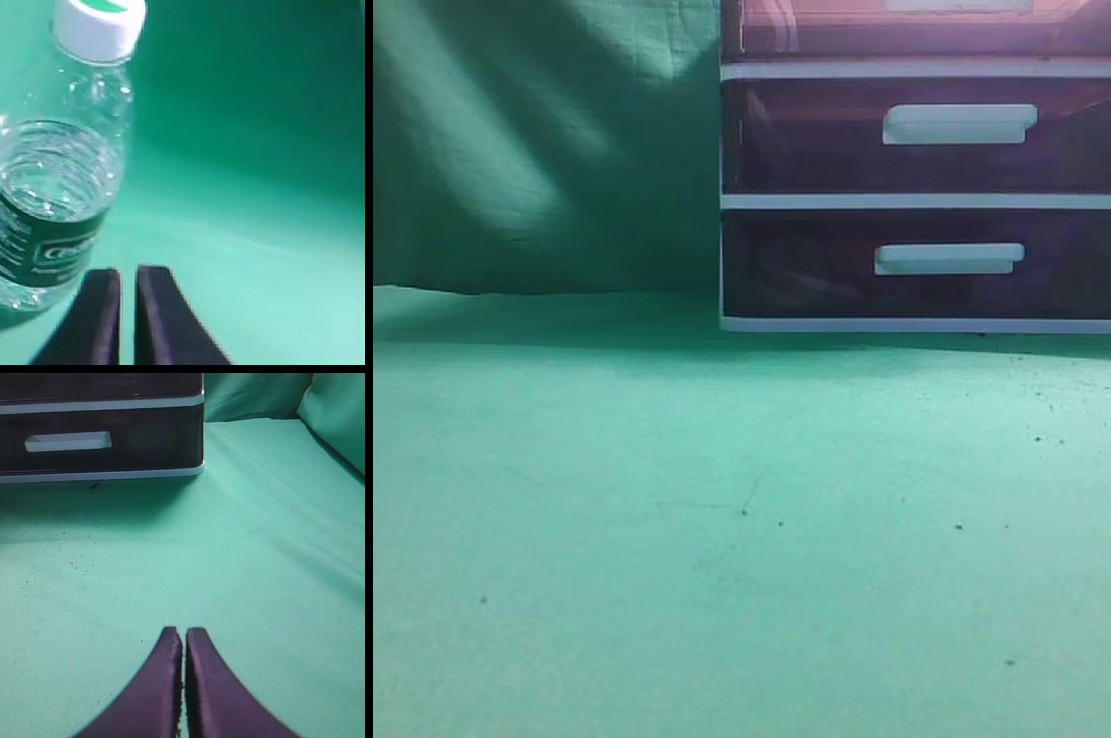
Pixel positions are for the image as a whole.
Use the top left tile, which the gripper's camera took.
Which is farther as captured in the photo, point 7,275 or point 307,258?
point 307,258

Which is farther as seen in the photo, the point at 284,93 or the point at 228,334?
the point at 284,93

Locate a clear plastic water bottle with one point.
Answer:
(51,158)

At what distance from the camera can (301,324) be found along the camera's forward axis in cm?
37.7

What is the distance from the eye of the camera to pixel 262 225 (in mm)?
423

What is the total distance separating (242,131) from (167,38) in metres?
0.12

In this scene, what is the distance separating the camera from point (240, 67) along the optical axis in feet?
1.79

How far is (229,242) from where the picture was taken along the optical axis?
40.3 cm

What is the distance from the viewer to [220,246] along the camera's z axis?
1.304 feet

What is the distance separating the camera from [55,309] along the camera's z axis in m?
0.33

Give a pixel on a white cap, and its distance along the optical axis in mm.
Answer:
(98,14), 217 mm

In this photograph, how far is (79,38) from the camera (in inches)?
8.76

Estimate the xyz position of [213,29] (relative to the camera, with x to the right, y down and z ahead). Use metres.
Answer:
(0.028, -0.138, 0.578)

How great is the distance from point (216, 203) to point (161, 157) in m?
0.05

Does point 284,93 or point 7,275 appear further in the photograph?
point 284,93

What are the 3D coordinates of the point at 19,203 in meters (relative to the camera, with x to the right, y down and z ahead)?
(-0.067, 0.009, 0.258)

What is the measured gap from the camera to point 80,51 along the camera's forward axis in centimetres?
22.6

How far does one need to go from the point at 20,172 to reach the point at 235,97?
0.29 metres

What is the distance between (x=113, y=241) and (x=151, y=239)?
2.4cm
